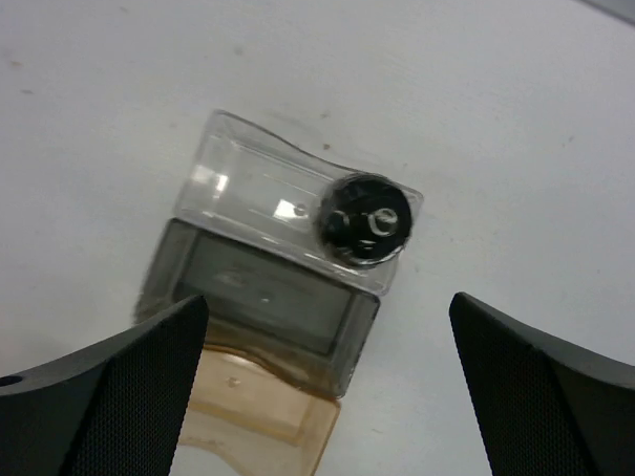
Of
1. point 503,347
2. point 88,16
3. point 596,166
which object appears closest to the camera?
point 503,347

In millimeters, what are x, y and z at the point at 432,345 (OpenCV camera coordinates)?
(100, 93, 352)

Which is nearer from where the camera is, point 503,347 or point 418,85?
point 503,347

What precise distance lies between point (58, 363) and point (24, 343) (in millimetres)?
311

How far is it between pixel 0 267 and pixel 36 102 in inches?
5.27

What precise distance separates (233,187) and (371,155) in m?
0.12

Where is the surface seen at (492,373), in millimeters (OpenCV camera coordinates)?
(47, 36, 107)

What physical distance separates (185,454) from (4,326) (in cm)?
17.9

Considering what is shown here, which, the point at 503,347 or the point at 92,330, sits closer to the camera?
the point at 503,347

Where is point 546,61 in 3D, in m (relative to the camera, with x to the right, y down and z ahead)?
(0.195, -0.151, 0.342)

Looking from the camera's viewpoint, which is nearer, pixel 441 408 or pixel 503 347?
pixel 503 347

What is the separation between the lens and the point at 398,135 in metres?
0.34

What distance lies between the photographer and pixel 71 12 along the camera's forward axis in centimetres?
32.5

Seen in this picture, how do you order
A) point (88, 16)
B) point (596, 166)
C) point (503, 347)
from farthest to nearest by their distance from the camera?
point (596, 166) → point (88, 16) → point (503, 347)

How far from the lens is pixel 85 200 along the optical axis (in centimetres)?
33.3

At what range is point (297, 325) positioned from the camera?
1.132 feet

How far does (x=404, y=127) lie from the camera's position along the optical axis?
0.34m

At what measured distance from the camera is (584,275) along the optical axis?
0.35 metres

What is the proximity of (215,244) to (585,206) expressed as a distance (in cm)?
31.9

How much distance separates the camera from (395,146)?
0.34 meters

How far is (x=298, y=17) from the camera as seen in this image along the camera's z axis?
33.3cm

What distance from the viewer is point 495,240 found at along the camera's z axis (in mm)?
349

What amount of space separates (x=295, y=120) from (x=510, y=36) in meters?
0.20
